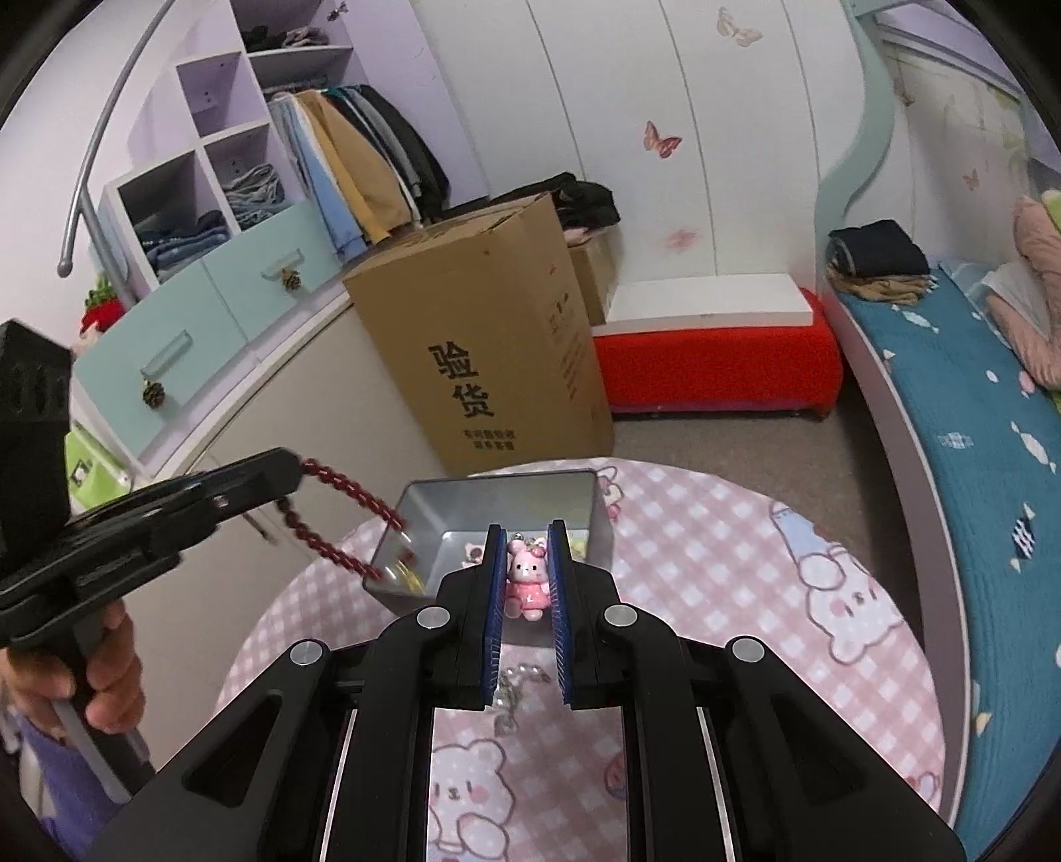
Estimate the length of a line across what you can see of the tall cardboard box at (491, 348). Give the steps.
Physical span ≈ 54.3 cm
Edge pixels: (392, 379), (588, 319)
Span in pixels = sqrt((588 - 392)^2 + (379 - 319)^2) = 205 px
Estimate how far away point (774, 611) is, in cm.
20.4
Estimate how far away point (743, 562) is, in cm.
23.8
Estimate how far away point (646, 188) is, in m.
1.124
